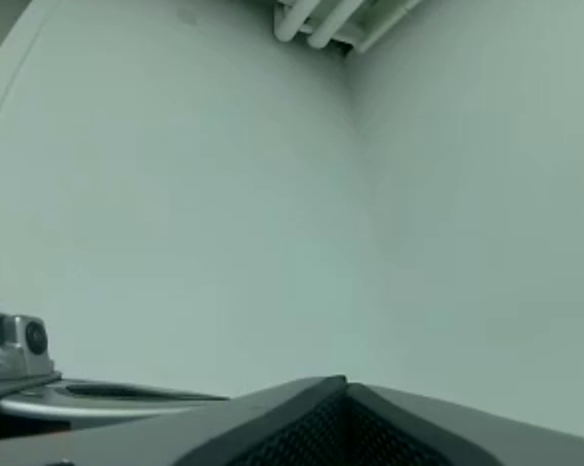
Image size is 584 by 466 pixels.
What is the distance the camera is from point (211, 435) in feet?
0.211

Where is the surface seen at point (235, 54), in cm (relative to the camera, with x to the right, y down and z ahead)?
(-24.7, -70.4, 110.7)

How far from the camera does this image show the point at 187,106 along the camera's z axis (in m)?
0.934

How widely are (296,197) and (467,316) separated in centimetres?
71.3

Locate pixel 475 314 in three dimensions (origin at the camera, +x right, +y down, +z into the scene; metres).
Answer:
(0.585, 0.269, 0.824)

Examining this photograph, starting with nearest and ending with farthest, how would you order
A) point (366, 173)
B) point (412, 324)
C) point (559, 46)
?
1. point (559, 46)
2. point (412, 324)
3. point (366, 173)

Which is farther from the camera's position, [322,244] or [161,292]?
[322,244]

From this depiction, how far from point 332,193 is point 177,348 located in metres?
0.750

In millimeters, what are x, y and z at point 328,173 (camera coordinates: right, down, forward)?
(140, -235, 1155)

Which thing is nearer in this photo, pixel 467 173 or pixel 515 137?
pixel 515 137

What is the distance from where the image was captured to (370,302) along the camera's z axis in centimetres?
105.4

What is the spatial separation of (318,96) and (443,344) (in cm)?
115.6

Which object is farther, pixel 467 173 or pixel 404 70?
pixel 404 70

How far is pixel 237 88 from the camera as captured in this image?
1058 millimetres

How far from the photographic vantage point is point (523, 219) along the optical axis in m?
0.710

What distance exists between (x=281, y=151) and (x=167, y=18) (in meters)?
0.688

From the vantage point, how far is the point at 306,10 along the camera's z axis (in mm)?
1098

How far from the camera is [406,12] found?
1.105 metres

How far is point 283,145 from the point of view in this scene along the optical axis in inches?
42.56

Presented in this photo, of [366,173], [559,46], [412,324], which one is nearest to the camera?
[559,46]

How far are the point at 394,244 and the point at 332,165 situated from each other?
0.408 m

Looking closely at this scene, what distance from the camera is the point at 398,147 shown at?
1160 mm

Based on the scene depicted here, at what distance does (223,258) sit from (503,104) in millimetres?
1002
